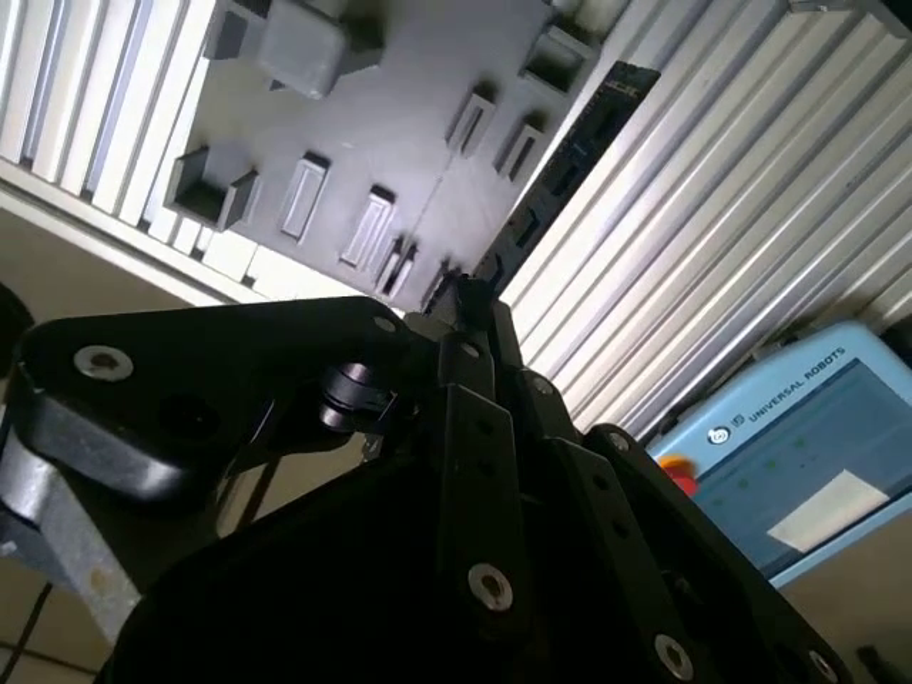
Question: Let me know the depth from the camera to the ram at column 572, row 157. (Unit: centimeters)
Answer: The z-distance from the camera to the ram at column 572, row 157 is 15 cm.

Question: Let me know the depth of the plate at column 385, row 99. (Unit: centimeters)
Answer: The z-distance from the camera to the plate at column 385, row 99 is 35 cm.

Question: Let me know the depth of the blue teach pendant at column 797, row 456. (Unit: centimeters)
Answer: The z-distance from the camera to the blue teach pendant at column 797, row 456 is 44 cm.

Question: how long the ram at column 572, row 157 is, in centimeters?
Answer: The estimated length of the ram at column 572, row 157 is 7 cm.

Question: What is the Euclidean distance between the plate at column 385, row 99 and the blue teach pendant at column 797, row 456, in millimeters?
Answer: distance from the plate at column 385, row 99 to the blue teach pendant at column 797, row 456 is roughly 405 mm

